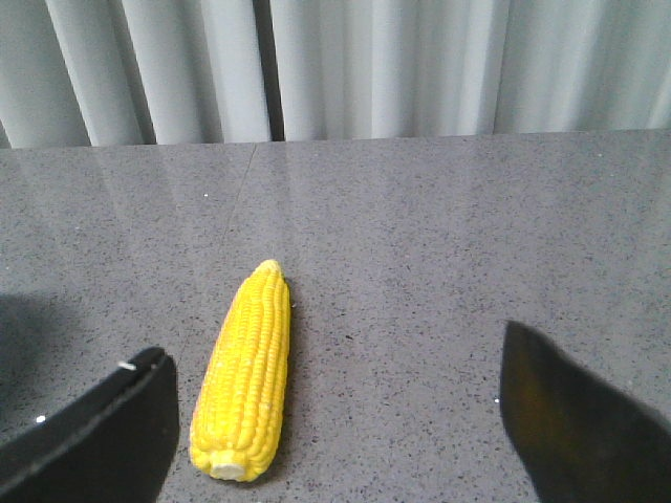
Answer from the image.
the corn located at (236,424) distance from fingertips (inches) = 7.2
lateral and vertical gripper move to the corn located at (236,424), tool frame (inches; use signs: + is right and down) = (-2.2, 4.7)
